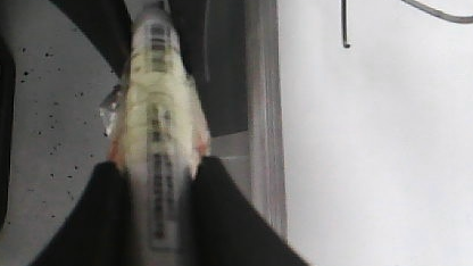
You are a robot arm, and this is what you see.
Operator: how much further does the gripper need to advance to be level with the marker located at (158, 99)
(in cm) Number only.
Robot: 1.8
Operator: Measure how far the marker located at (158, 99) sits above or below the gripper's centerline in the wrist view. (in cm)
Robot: up: 1.6
